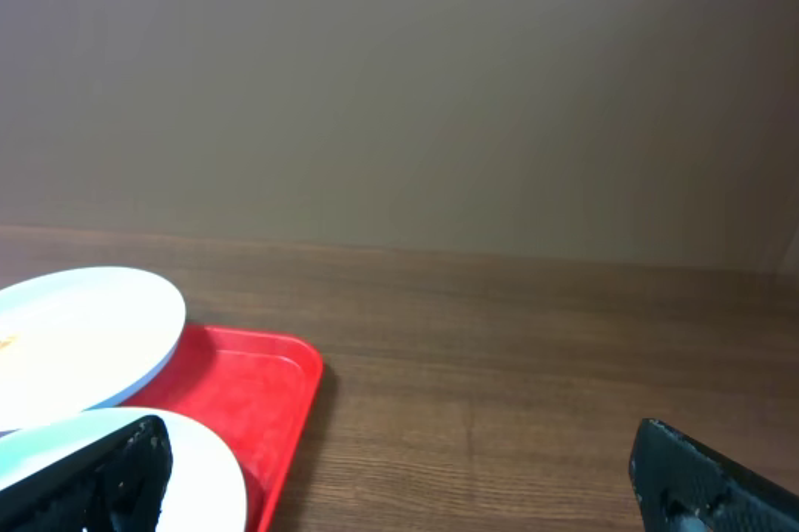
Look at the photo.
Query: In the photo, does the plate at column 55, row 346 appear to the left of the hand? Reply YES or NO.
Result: YES.
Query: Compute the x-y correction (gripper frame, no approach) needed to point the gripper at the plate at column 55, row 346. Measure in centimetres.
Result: Left 28.3cm; down 15.0cm.
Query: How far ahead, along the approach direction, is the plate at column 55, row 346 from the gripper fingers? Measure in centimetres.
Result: Approximately 25.0cm.
